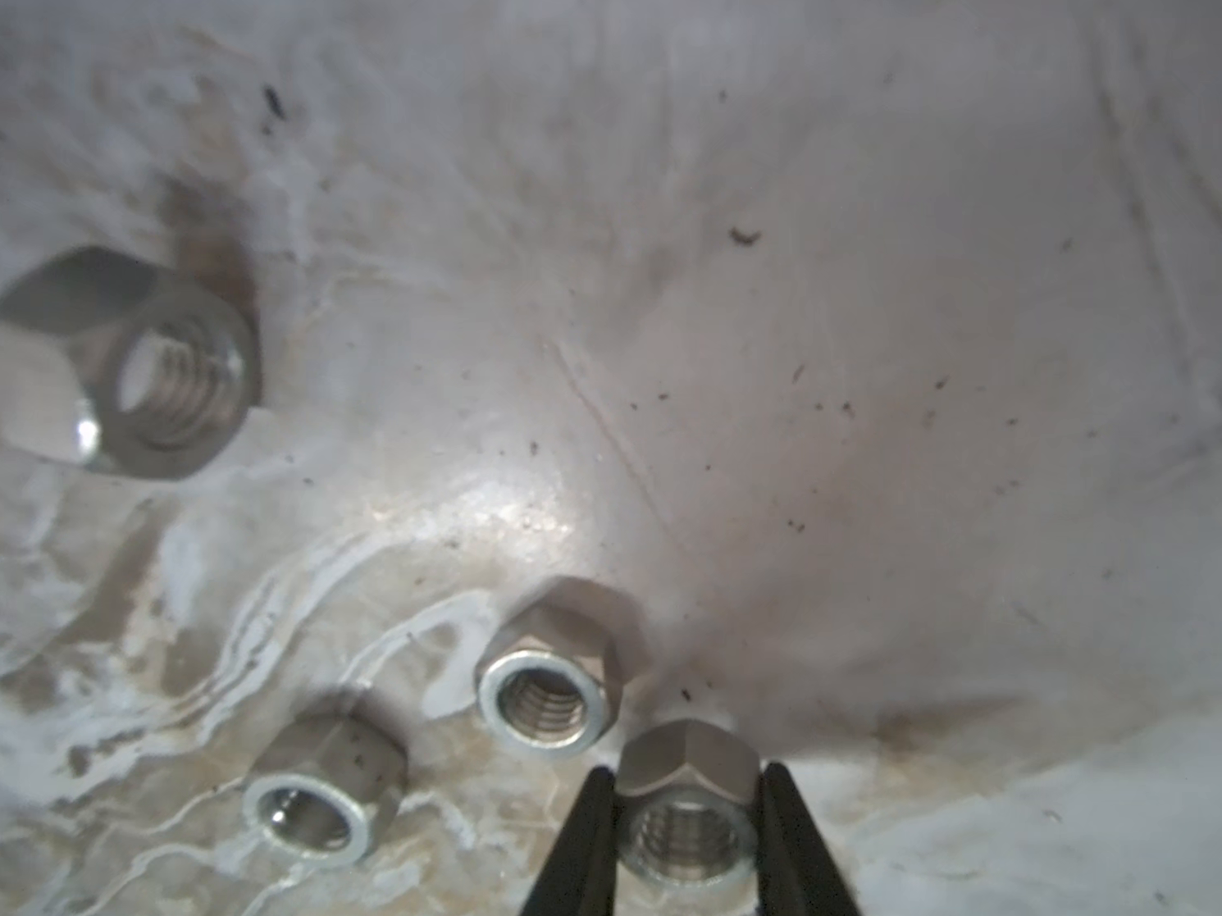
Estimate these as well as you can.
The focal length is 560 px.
Suppose you stand behind the camera facing the same way. Which shoulder, left or right, is the silver nut at [325, 789] farther from?
right

Looking at this photo, which side of the silver nut at [325, 789] holds the shiny nut at [538, 645], right or left?
right

